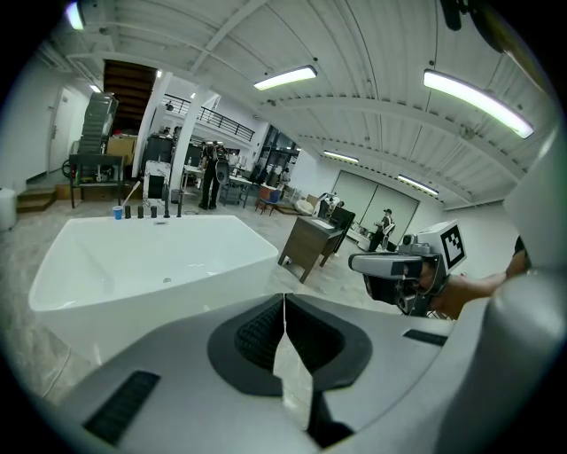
[request] The spot at (x=229, y=127) vs the spot at (x=226, y=204): how much deeper into the scene is the first?
A. 3.6 feet
B. 5.1 feet
[reply] A. 3.6 feet
[request] Depth to the spot at (x=309, y=230), please.
A. 2.6 feet
B. 20.1 feet
C. 10.1 feet
D. 5.1 feet
[reply] D. 5.1 feet
[request] Estimate the distance between the camera and the spot at (x=284, y=238).
A. 17.7 feet
B. 9.2 feet
[reply] B. 9.2 feet
[request] Depth-wise, the spot at (x=263, y=153) or the spot at (x=294, y=106): which comes first?
A. the spot at (x=294, y=106)
B. the spot at (x=263, y=153)
[reply] A. the spot at (x=294, y=106)
[request] Is the spot at (x=220, y=222) more than 9 feet from where the picture was taken?
A. No
B. Yes
[reply] A. No
